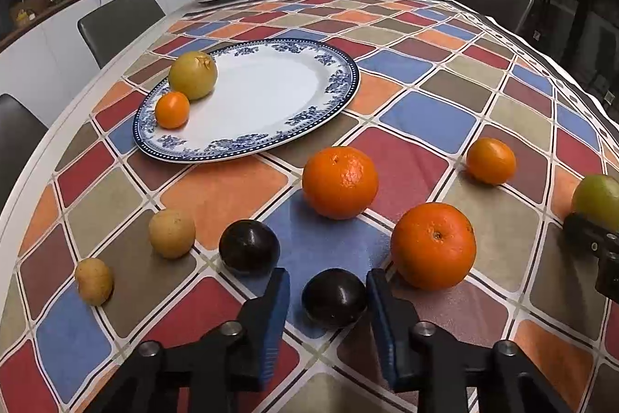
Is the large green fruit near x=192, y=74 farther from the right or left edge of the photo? right
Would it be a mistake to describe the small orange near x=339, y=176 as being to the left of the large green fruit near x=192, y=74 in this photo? yes
